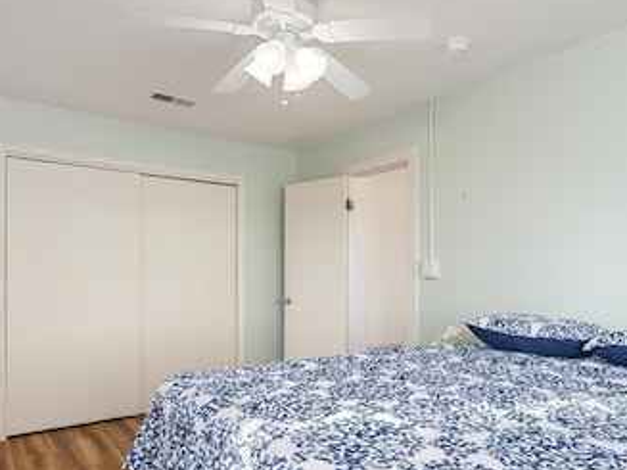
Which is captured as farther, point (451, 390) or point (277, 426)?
point (451, 390)

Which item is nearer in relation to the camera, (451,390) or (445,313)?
(451,390)

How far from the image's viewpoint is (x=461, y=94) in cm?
325

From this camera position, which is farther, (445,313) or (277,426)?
(445,313)

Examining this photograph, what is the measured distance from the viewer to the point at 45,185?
12.5ft

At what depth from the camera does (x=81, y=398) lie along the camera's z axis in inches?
152

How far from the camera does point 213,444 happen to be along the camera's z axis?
1481 millimetres

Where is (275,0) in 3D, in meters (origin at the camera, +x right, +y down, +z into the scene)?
(-0.12, -0.81, 1.89)

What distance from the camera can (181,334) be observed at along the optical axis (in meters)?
4.31

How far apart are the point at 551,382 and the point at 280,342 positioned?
3264 millimetres

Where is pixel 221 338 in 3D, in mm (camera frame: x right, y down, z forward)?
(-770, 913, 4486)

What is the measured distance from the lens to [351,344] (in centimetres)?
403

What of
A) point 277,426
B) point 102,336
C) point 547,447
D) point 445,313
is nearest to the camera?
point 547,447

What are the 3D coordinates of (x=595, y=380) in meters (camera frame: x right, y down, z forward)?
(1.07, 0.55, 1.80)

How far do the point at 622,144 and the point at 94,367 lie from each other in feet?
12.2

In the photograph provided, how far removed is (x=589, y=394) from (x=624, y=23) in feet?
5.84

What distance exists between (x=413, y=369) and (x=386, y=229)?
257cm

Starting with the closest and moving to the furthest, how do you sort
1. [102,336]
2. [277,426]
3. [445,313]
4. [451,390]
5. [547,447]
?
[547,447] < [277,426] < [451,390] < [445,313] < [102,336]

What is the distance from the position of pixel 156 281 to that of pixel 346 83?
256 cm

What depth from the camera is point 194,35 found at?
8.72 ft

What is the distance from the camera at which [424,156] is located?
3.51 metres

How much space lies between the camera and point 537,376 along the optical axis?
6.24ft

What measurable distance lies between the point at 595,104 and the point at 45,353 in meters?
3.80
